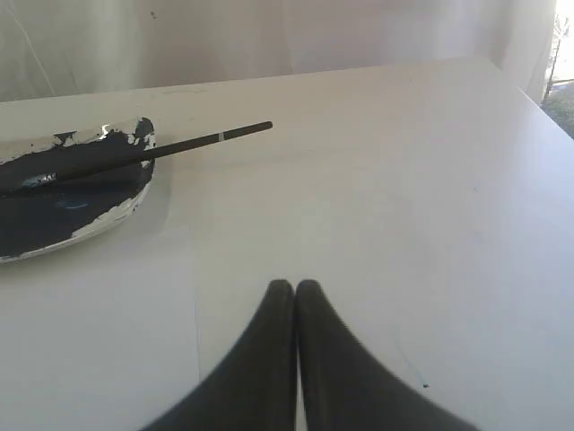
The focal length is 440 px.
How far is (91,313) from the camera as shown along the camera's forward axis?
0.336 metres

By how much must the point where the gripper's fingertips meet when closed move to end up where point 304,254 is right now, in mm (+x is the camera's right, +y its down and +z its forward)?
(14, 15, 247)

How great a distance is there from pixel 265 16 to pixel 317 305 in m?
0.716

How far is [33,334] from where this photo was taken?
0.326m

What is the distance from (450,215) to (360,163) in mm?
120

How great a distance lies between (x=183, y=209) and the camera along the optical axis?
0.438 meters

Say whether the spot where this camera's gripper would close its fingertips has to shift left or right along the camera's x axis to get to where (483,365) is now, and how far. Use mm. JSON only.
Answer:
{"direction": "right", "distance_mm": 118}

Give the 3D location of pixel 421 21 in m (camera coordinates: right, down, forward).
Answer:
(0.221, -0.286, 0.731)

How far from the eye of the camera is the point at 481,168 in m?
0.444

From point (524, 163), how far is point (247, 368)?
445mm

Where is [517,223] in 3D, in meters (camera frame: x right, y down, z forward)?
(0.193, 0.023, 0.372)

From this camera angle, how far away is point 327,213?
0.409 m

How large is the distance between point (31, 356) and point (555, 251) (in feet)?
1.279

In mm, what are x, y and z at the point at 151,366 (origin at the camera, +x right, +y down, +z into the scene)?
(-89, 112, 293)

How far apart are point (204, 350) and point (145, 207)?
0.642 ft

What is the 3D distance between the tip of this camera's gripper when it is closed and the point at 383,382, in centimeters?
5.2

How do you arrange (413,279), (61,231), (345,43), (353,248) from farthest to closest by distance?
(345,43)
(61,231)
(353,248)
(413,279)

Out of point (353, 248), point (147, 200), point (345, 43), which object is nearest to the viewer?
point (353, 248)

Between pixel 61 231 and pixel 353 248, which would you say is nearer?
pixel 353 248

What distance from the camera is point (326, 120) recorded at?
56.9 cm

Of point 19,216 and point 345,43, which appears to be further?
point 345,43

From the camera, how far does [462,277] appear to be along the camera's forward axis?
329 mm

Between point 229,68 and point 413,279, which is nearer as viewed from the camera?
point 413,279

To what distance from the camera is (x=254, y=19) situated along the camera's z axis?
741 mm

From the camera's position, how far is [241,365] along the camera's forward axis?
77 mm

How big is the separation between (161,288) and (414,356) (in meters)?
0.195

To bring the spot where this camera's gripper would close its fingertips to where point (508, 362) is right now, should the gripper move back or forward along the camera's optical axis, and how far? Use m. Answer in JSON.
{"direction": "forward", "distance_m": 0.150}
